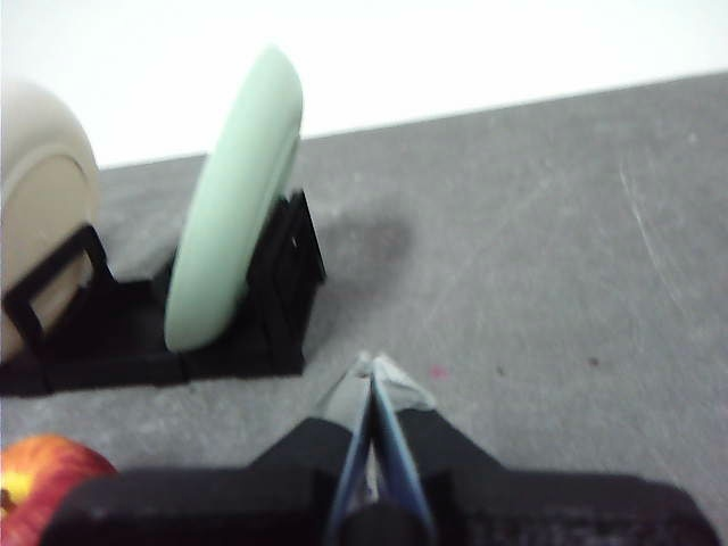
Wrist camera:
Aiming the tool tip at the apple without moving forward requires 0.135m left and 0.079m down.
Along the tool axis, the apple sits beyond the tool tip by 0.053m.
